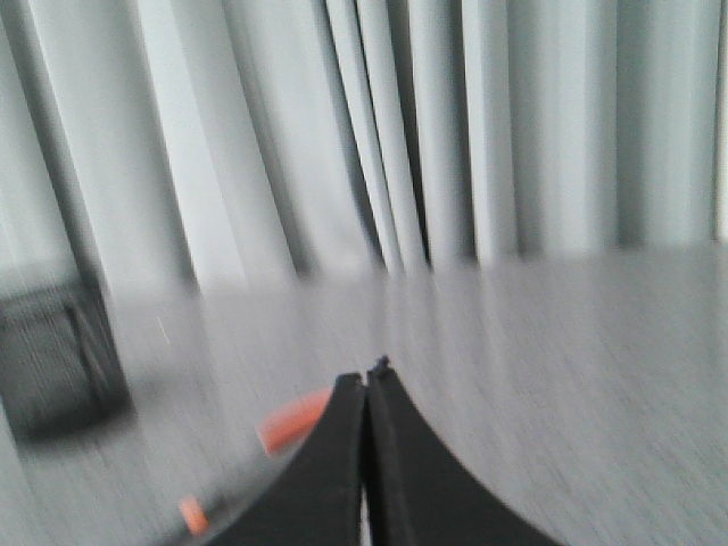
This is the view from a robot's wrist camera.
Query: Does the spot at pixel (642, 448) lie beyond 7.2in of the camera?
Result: yes
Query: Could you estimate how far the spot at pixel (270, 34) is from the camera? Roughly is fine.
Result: About 66cm from the camera.
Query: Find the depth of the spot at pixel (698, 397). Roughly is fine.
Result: Roughly 34cm.
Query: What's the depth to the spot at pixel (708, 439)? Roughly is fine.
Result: The spot at pixel (708, 439) sits about 30cm away.
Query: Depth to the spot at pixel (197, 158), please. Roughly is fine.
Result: 67cm or so.
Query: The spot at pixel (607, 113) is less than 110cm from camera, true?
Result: yes
